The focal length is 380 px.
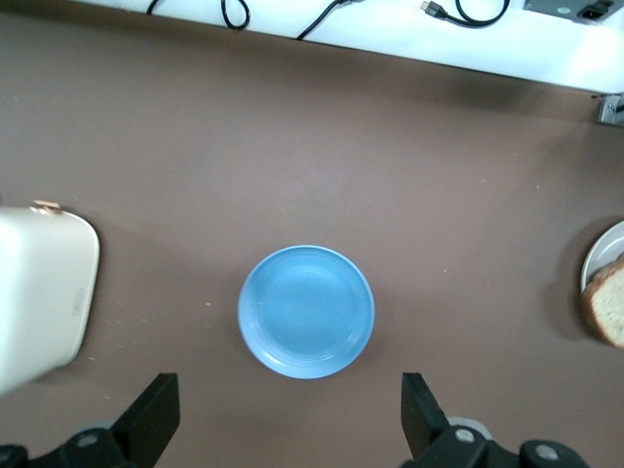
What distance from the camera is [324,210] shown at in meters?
0.573

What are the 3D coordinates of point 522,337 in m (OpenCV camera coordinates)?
(0.321, 0.155, 0.583)

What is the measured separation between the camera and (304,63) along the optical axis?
564 mm

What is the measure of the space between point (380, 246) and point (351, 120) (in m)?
0.195

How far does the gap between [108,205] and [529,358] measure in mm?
690

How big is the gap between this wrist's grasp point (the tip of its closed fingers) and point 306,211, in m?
0.421

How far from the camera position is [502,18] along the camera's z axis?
54.3cm

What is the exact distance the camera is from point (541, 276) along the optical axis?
579 mm

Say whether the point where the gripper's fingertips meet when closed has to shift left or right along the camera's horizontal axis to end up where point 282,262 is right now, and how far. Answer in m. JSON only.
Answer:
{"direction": "left", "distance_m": 0.039}

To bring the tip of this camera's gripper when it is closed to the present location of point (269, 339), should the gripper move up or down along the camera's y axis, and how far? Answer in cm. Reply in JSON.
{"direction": "down", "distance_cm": 9.2}

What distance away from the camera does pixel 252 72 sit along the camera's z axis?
563mm

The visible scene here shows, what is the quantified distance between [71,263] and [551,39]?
74.6 centimetres

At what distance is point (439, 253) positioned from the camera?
0.577 metres

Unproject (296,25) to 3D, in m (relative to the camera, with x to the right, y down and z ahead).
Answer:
(-0.027, -0.314, 0.555)

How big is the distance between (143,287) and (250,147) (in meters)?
0.267

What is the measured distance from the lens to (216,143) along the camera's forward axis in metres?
0.567

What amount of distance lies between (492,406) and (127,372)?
22.49 inches

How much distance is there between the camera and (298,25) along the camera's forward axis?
0.555m

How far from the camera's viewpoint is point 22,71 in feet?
1.837

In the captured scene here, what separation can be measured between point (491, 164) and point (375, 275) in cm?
24.5

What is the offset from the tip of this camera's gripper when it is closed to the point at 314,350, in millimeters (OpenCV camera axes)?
(9, 109, 409)

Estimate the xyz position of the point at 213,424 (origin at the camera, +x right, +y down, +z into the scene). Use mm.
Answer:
(-159, 290, 584)
